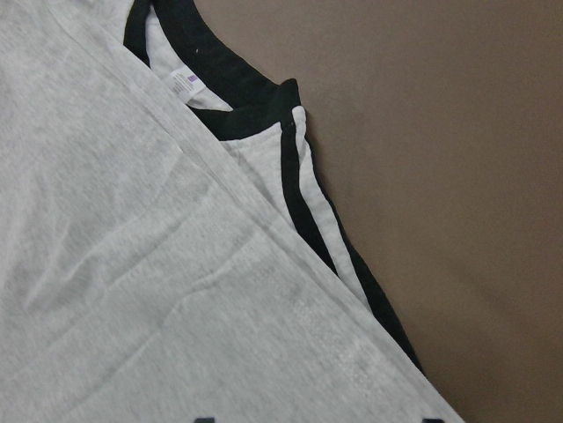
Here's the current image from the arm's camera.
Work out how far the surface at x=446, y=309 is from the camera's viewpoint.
19.8 centimetres
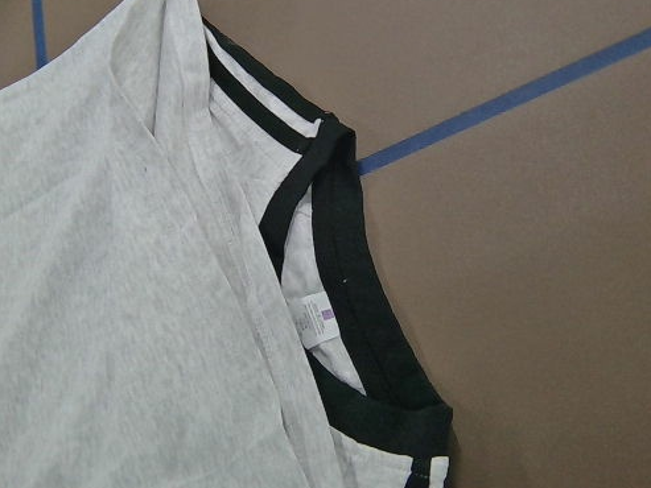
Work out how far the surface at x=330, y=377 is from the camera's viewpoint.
30.0 centimetres
